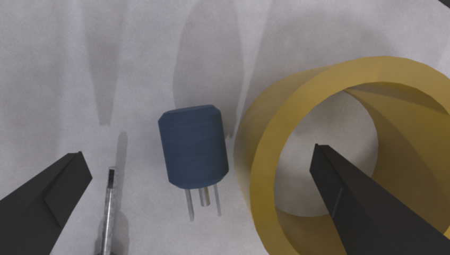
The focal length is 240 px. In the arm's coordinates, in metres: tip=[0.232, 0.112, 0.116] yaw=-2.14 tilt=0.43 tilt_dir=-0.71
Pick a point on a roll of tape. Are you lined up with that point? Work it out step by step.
Roll of tape: at (401, 137)
Where the gripper would land: (200, 150)
Error right in the picture ~ 0.101 m
Error up in the picture ~ 0.006 m
Picture right, in the arm's axes = (cos(yaw), sin(yaw)) = (cos(-2.14), sin(-2.14)) = (-0.539, -0.842)
Picture up, in the arm's axes = (-sin(yaw), cos(yaw)) = (0.842, -0.539)
Move = error right * picture right + error up * picture up = 0.101 * (-0.539, -0.842) + 0.006 * (0.842, -0.539) = (-0.049, -0.088) m
Goal = tip + move = (0.232, 0.112) + (-0.049, -0.088) = (0.183, 0.024) m
Length of the move = sqrt((-0.049)**2 + (-0.088)**2) = 0.101 m
Lined up (within 0.02 m)? 0.101 >= 0.02, so no
